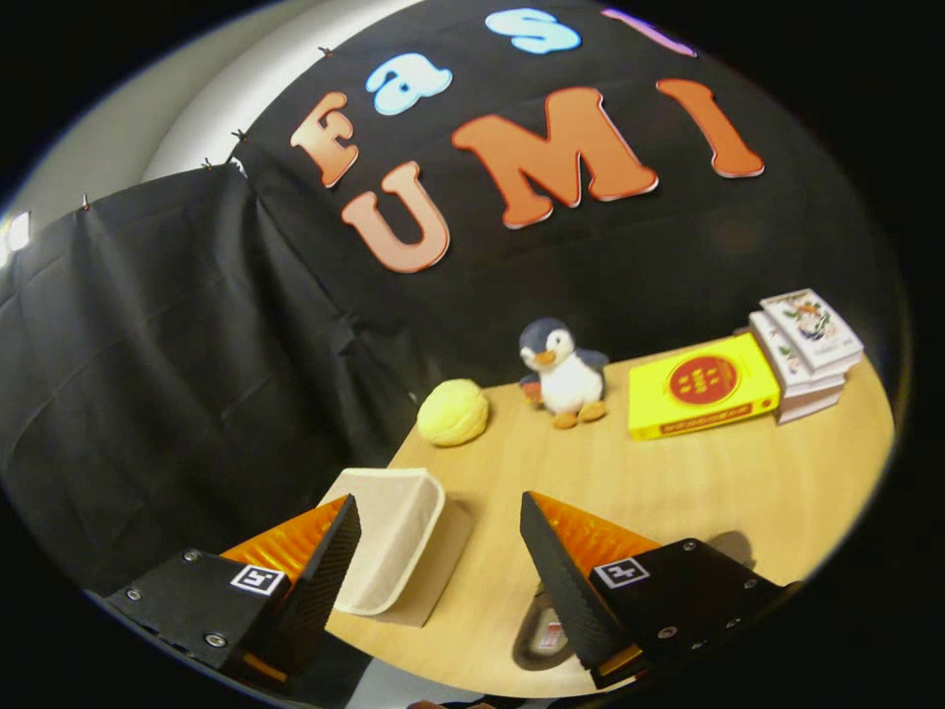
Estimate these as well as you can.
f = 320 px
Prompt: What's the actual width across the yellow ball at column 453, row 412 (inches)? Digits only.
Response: 7.1

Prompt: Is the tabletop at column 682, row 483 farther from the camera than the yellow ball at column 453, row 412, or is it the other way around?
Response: yellow ball

